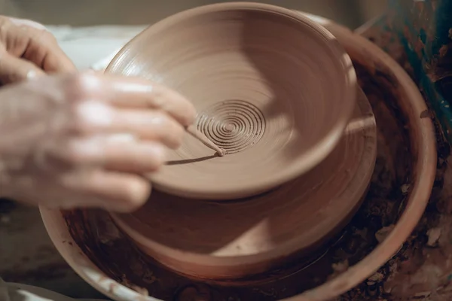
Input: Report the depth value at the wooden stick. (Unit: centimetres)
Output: The camera sees the wooden stick at a depth of 63.0 cm.
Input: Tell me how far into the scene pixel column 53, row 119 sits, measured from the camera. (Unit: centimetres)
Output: The range from the camera to pixel column 53, row 119 is 52.1 cm.
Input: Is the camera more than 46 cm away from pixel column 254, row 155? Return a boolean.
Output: True
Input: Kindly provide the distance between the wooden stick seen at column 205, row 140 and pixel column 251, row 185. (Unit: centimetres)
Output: Straight-line distance, the wooden stick seen at column 205, row 140 to pixel column 251, row 185: 7.5 cm.
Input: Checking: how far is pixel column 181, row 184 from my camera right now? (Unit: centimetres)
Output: In this image, the depth of pixel column 181, row 184 is roughly 58.6 cm.
